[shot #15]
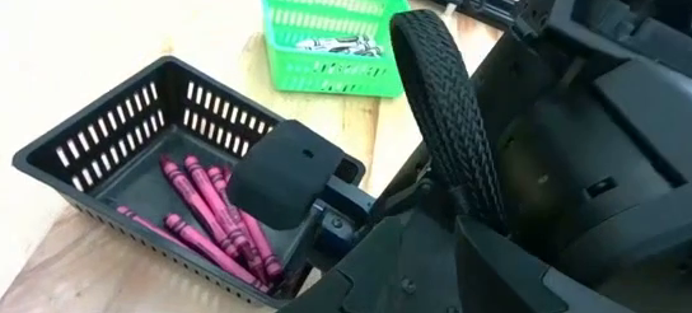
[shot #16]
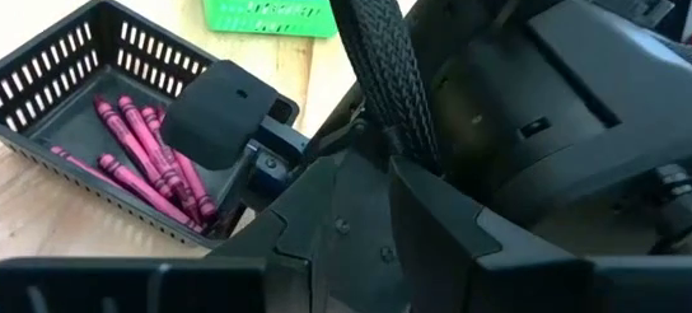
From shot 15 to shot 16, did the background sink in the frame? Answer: No
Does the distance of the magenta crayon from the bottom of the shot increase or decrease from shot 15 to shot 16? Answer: Increase
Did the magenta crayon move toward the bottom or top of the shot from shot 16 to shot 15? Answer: Bottom
